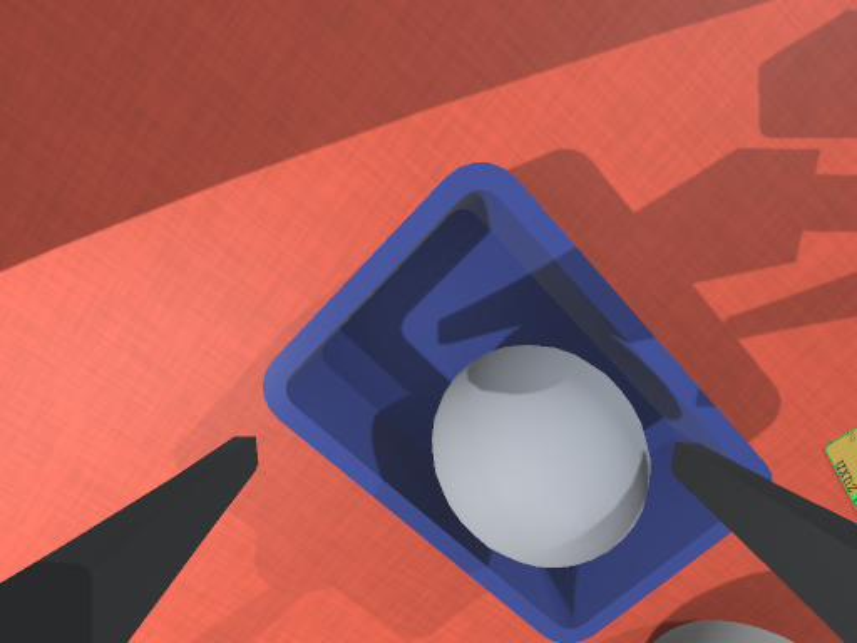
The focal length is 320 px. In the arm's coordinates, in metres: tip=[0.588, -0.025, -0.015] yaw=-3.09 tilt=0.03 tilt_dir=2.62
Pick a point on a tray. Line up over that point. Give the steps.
Tray: pixel (464, 318)
Where the gripper would land: (461, 437)
Offset right in the image: about 0.006 m
Offset up in the image: about 0.024 m
Image right, in the arm's axes = (cos(yaw), sin(yaw)) = (cos(-3.09), sin(-3.09)) = (-0.999, -0.052)
Image up, in the arm's axes = (-sin(yaw), cos(yaw)) = (0.052, -0.999)
Move = offset right * image right + offset up * image up = 0.006 * (-0.999, -0.052) + 0.024 * (0.052, -0.999) = (-0.005, -0.024) m
New position = tip + move = (0.588, -0.025) + (-0.005, -0.024) = (0.583, -0.049) m
Distance to move = sqrt((-0.005)^2 + (-0.024)^2) = 0.025 m
Lined up before moving (within 0.02 m)? 0.025 >= 0.02, so no
